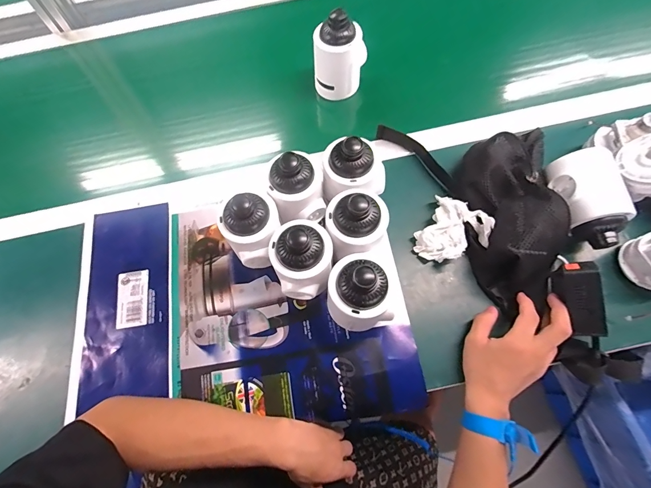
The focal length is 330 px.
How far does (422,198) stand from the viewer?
1.660 feet

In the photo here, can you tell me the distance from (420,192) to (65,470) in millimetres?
525

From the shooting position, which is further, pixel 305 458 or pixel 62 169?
pixel 62 169

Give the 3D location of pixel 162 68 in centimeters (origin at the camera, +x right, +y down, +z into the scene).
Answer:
(-33.1, -35.2, 65.5)

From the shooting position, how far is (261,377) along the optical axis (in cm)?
40.6

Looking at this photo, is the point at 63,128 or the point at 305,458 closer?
the point at 305,458

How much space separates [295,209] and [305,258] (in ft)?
0.285

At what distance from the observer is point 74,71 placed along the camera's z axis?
612 mm

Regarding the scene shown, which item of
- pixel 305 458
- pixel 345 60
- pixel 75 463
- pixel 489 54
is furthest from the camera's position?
pixel 489 54

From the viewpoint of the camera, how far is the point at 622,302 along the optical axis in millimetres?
428

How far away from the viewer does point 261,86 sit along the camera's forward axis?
673mm

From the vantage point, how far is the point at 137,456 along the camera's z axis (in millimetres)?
316

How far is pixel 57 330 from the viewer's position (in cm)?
43.7

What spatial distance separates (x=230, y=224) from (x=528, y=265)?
36.8cm

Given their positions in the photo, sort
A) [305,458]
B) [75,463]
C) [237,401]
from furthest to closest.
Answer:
[237,401], [305,458], [75,463]

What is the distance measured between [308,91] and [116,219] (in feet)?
1.437

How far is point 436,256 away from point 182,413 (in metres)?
0.377

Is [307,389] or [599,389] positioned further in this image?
[599,389]

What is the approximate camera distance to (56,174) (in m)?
0.698

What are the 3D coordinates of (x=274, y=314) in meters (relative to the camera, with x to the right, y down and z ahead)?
(-0.071, 0.099, 0.442)

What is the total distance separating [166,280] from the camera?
464mm

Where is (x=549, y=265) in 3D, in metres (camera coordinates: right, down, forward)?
(0.275, 0.029, 0.415)

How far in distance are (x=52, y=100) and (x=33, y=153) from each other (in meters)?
0.126
